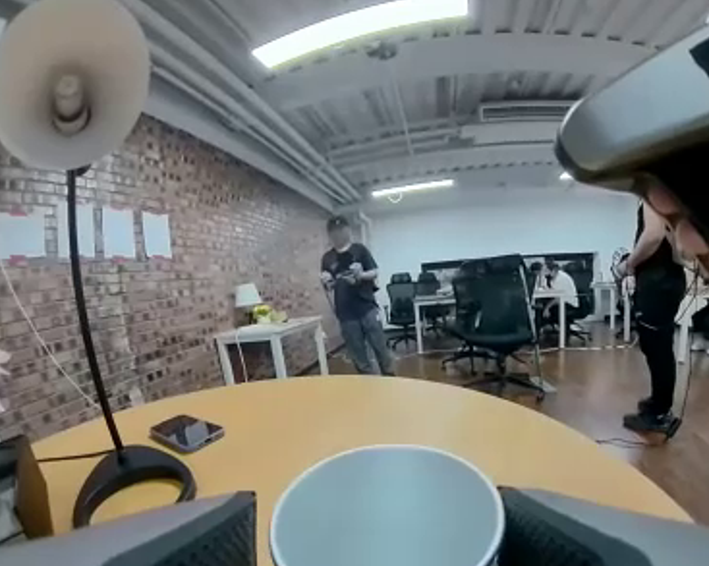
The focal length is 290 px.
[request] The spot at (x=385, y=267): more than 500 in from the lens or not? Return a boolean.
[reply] False
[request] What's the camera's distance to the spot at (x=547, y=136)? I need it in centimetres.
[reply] 294.0 cm.
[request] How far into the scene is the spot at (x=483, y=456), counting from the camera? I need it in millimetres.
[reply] 255 mm.
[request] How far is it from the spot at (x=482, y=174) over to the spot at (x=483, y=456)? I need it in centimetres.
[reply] 520.6 cm.
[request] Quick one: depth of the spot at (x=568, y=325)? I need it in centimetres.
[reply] 325.3 cm.
